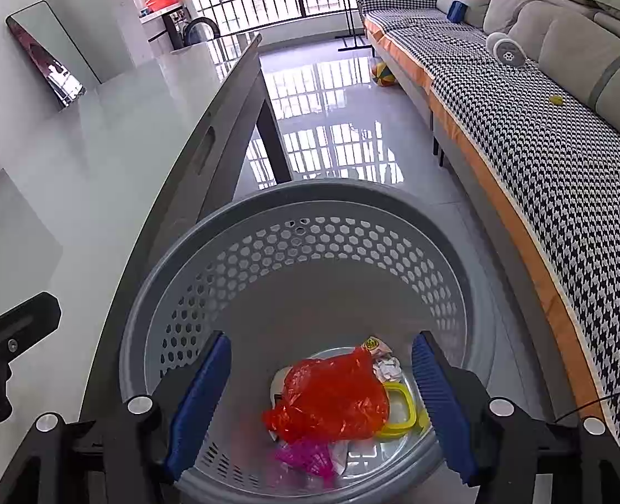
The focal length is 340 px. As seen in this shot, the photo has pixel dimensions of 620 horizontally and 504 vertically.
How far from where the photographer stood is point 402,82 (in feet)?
5.29

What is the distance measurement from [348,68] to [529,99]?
1.89 m

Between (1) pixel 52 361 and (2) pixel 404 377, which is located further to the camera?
(2) pixel 404 377

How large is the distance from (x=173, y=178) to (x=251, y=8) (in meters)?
3.78

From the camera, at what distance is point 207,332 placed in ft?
1.03

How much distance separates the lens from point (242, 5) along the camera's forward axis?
2980 mm

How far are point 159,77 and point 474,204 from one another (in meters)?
0.95

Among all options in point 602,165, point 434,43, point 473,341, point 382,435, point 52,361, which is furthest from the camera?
point 434,43

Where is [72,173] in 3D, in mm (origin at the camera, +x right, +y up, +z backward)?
(-359, 120, -411)

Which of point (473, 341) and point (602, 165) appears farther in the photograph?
point (602, 165)

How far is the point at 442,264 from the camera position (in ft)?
0.74

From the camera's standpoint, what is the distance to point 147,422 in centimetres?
6.6

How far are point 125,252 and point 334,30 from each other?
3.72 m

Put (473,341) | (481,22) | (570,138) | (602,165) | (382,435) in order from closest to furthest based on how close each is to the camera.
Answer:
(473,341)
(382,435)
(602,165)
(570,138)
(481,22)

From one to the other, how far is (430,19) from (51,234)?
2.26 m

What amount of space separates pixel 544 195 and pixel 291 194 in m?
0.55

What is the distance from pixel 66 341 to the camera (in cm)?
20.3

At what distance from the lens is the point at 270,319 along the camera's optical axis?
37.3cm

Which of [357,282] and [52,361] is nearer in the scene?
[52,361]

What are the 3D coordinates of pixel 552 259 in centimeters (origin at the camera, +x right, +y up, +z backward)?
(44.5, -1.1, -50.9)

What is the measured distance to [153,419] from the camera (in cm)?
6.8

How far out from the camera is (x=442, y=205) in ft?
4.00

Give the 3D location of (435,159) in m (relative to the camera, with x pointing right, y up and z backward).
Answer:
(0.562, 0.419, -1.415)
